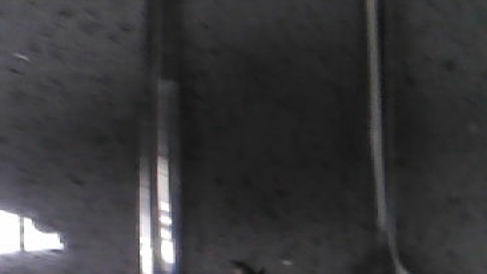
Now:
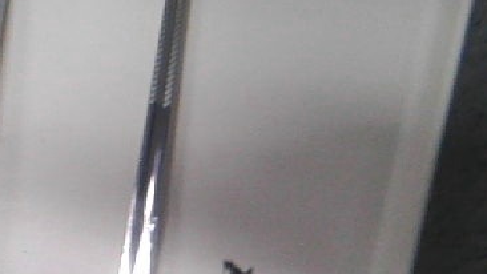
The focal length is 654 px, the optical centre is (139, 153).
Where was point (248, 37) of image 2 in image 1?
out of view
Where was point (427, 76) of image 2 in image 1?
out of view
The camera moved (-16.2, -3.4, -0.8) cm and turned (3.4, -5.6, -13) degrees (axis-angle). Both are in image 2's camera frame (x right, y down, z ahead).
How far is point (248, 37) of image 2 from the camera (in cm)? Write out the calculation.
Same point in image 1: out of view, so can't triangulate
Estimated depth: about 20.8 cm
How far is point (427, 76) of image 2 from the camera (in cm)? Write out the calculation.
Same point in image 1: out of view, so can't triangulate
Estimated depth: about 20.3 cm
